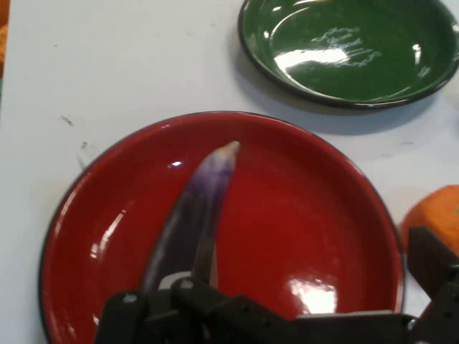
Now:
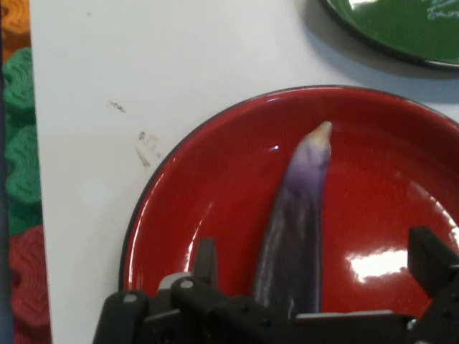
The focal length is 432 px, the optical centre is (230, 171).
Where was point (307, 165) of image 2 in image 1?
[208, 172]
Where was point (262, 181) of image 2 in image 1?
[178, 187]
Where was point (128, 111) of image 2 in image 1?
[75, 125]
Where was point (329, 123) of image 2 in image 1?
[237, 142]
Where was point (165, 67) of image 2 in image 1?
[112, 91]
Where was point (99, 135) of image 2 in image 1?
[47, 143]
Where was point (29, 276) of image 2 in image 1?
out of view
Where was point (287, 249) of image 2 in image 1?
[180, 234]
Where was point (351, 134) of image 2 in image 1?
[255, 153]
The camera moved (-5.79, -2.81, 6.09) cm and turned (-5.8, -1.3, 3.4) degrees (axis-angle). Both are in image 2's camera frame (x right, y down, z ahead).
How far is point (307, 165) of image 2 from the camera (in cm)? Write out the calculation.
In image 1: (208, 172)
Lens distortion: small
Corrected for the turn = (208, 172) rotated by (5.8, 1.3, -3.4) degrees = (217, 129)
Shift in x = 217 − 307 = -90 px
Pixels from centre = 217 − 230 = -13 px
Depth = (focal length × move right − pixels from centre × move ahead) / shift = (432 × (-5.79) − (-13) × 6.09) / (-90) = (-2501.28 − (-79.17)) / (-90) = -2422.11 / (-90) = 26.9 cm
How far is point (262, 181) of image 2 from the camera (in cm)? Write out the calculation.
In image 1: (178, 187)
Lens distortion: small
Corrected for the turn = (178, 187) rotated by (5.8, 1.3, -3.4) degrees = (188, 146)
Shift in x = 188 − 262 = -74 px
Pixels from centre = 188 − 230 = -42 px
Depth = (focal length × move right − pixels from centre × move ahead) / shift = (432 × (-5.79) − (-42) × 6.09) / (-74) = (-2501.28 − (-255.78)) / (-74) = -2245.5 / (-74) = 30.3 cm
